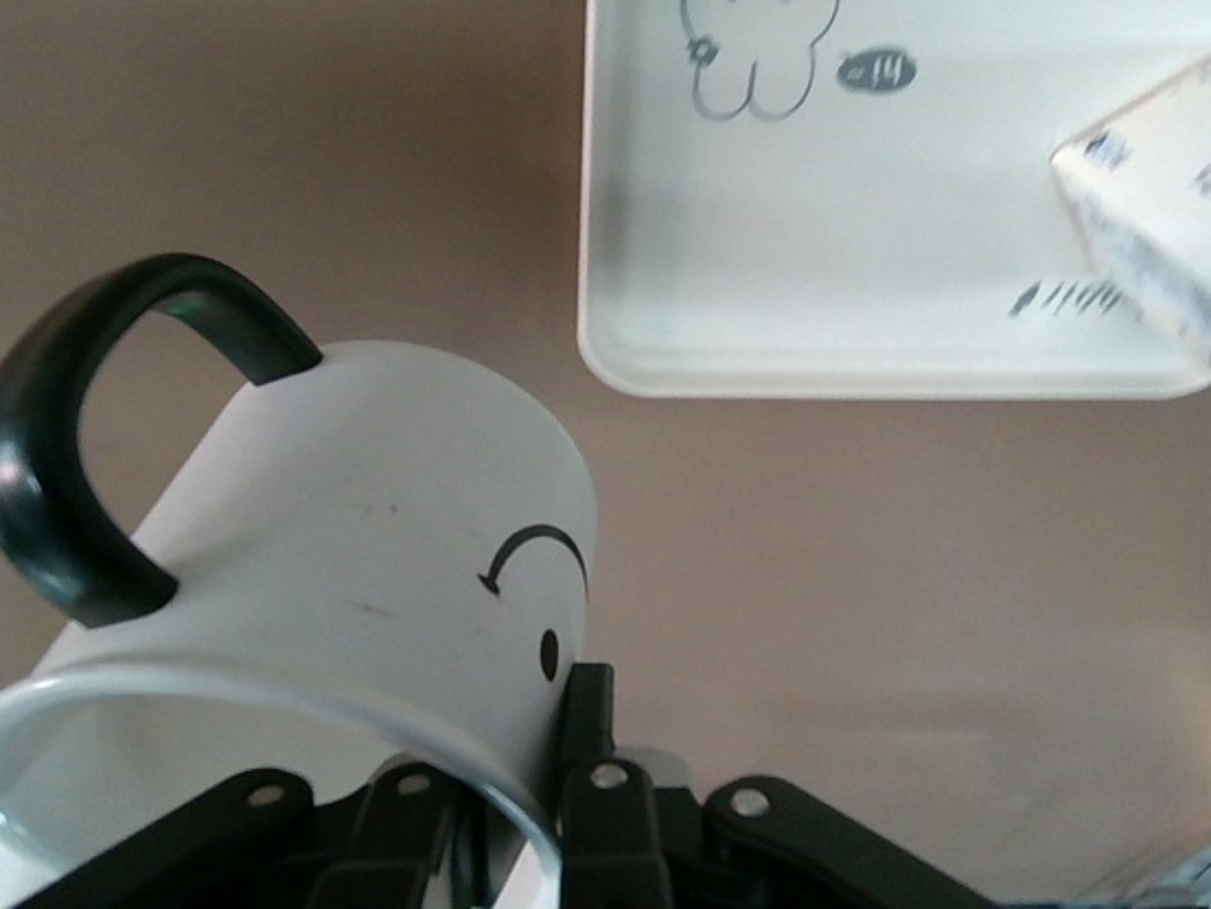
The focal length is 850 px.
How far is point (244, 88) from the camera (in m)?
0.289
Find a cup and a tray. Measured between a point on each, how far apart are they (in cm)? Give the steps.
Cup: at (351, 590), depth ≈ 12.3 cm
Tray: at (848, 53), depth ≈ 29.2 cm
Gap across the image ≈ 18.9 cm
Depth gap = 29.2 − 12.3 = 16.9 cm
Straight-line distance = √(gap across the image² + depth gap²) = √(18.9² + 16.9²) = 25.4 cm
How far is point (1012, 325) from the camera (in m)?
0.372
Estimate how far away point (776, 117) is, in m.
0.306
